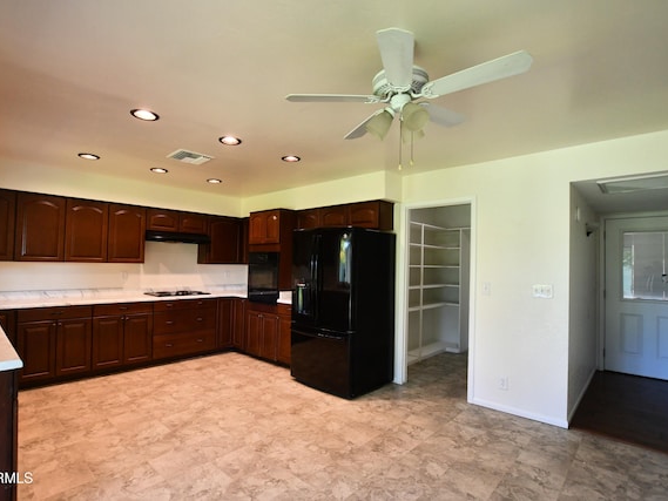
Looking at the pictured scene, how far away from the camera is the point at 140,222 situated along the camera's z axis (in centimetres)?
462

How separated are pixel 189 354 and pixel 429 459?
3.52 m

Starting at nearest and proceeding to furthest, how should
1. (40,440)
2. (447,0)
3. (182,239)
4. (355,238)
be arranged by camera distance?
(447,0)
(40,440)
(355,238)
(182,239)

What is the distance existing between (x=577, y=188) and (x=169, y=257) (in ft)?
16.5

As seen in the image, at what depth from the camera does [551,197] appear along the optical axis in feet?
10.5

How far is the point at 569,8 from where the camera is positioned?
1441mm

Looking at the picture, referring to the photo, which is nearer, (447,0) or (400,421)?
(447,0)

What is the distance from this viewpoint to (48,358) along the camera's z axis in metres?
3.71

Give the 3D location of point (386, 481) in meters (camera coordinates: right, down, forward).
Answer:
(0.33, 1.47, 2.30)

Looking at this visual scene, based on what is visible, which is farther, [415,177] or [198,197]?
[198,197]

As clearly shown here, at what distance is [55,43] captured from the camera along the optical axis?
169 centimetres

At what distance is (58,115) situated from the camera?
8.35ft

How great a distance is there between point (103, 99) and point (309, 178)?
7.96 feet

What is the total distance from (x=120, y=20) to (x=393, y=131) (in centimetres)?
189

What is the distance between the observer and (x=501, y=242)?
3.48 metres

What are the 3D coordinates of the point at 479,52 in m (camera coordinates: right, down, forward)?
(0.69, -0.94, 1.73)

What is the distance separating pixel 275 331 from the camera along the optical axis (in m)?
4.69

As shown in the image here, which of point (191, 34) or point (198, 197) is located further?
point (198, 197)

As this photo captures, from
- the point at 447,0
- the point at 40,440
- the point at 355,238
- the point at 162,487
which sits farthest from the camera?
the point at 355,238

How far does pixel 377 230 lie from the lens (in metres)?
4.02

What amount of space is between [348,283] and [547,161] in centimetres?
212

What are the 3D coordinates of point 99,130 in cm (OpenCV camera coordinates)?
(-188, -96, 284)

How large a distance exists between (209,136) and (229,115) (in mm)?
528
